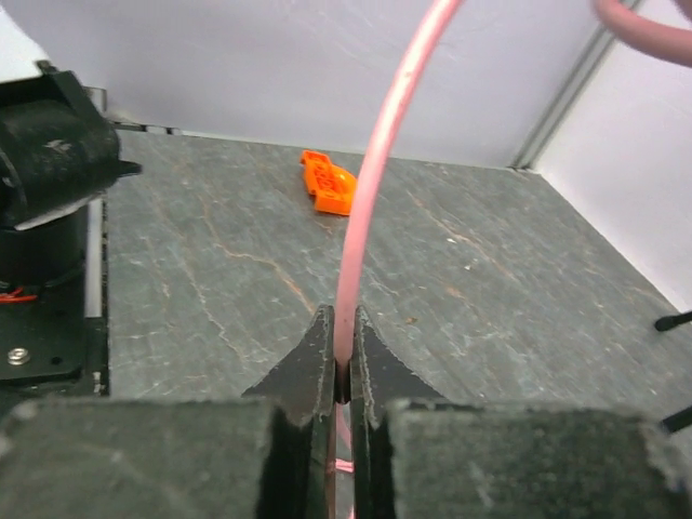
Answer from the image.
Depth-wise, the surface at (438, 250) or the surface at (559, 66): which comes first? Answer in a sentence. From the camera's viewpoint, the closer of the surface at (438, 250) and the surface at (559, 66) is the surface at (438, 250).
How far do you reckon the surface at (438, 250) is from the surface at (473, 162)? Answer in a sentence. As the crow flies, the surface at (438, 250) to the surface at (473, 162) is 38.4 cm.
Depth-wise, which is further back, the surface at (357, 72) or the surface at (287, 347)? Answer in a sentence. For the surface at (357, 72) versus the surface at (287, 347), the deeper object is the surface at (357, 72).
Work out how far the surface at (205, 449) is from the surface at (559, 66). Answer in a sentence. Between the surface at (205, 449) and the surface at (559, 66), the distance is 89.3 cm.
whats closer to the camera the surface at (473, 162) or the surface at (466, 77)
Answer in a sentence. Between the surface at (473, 162) and the surface at (466, 77), the one closer to the camera is the surface at (466, 77).
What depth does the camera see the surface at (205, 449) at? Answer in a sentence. In camera coordinates, the surface at (205, 449) has a depth of 3.1 cm.
